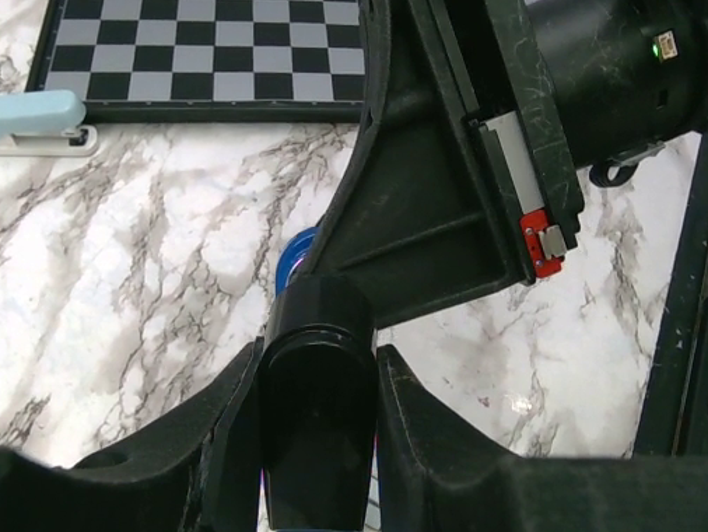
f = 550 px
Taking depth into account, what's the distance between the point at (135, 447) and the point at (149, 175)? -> 421 mm
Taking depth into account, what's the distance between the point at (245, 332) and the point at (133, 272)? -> 100 mm
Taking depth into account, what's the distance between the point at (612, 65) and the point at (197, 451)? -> 152 mm
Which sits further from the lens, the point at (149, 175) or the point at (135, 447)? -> the point at (149, 175)
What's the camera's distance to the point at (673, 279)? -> 464 mm
